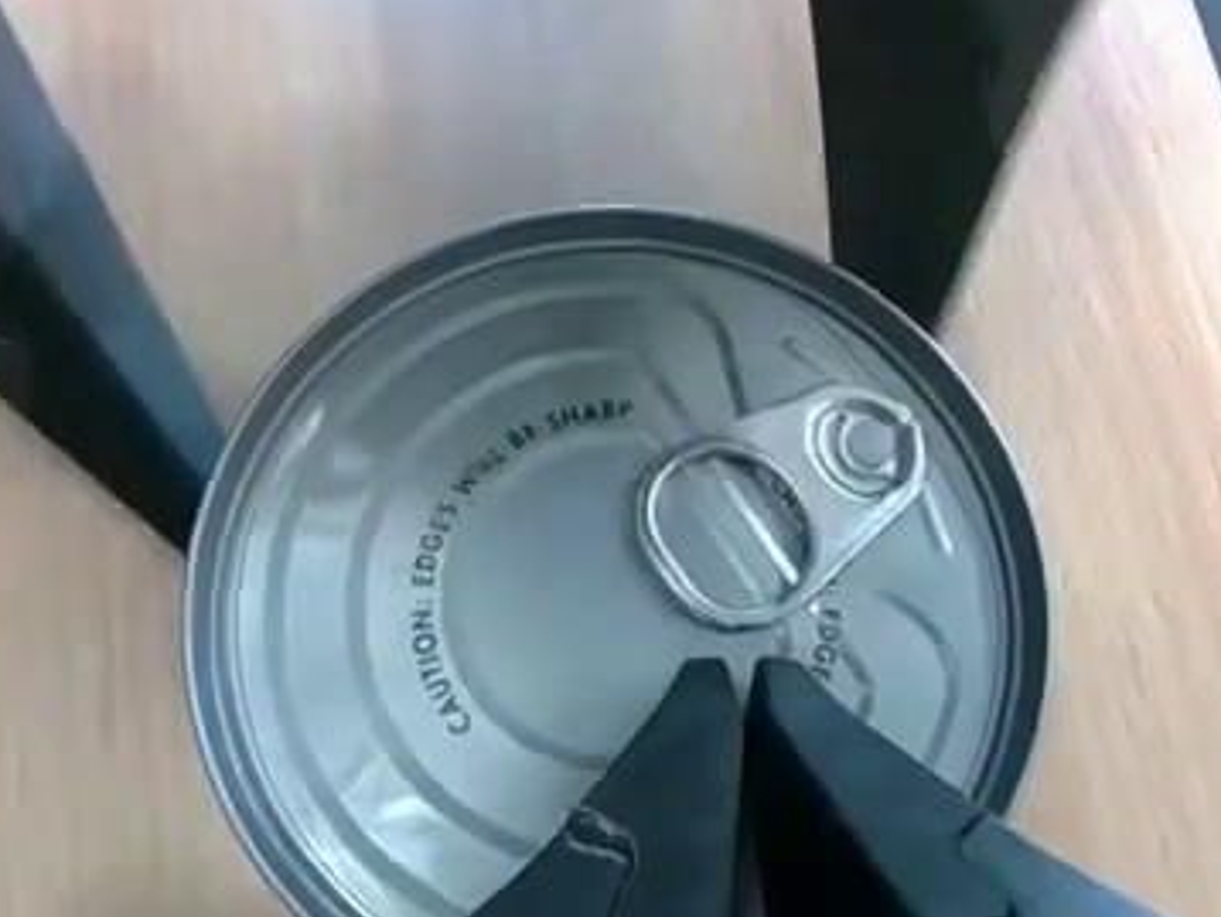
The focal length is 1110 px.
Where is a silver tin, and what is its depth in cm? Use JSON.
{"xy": [438, 628], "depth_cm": 10.6}
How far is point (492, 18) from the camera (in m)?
0.159
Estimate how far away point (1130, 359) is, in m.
0.154
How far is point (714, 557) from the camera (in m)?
0.108
